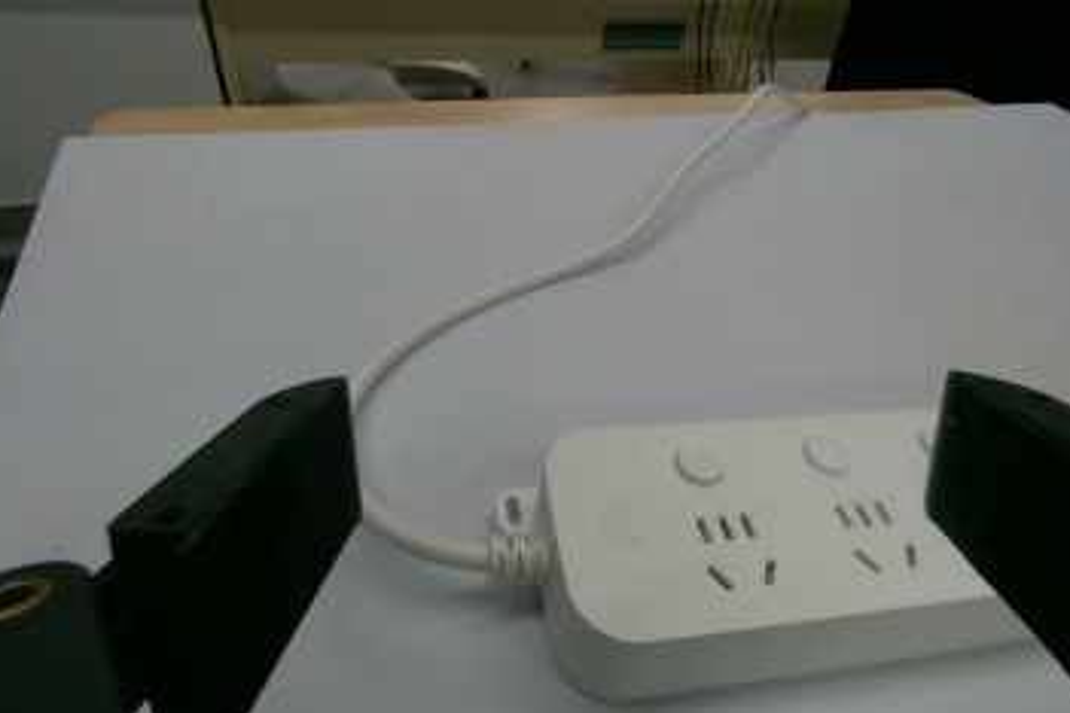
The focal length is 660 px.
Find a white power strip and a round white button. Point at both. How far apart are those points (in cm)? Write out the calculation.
White power strip: at (757, 565), depth ≈ 17.0 cm
Round white button: at (696, 461), depth ≈ 19.1 cm
Difference across the image ≈ 2.6 cm
Depth difference = 19.1 − 17.0 = 2.1 cm
Total distance = √(difference across the image² + depth difference²) = √(2.6² + 2.1²) = 3.3 cm
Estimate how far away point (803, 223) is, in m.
0.38
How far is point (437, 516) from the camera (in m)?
0.21
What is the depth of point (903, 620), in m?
0.17
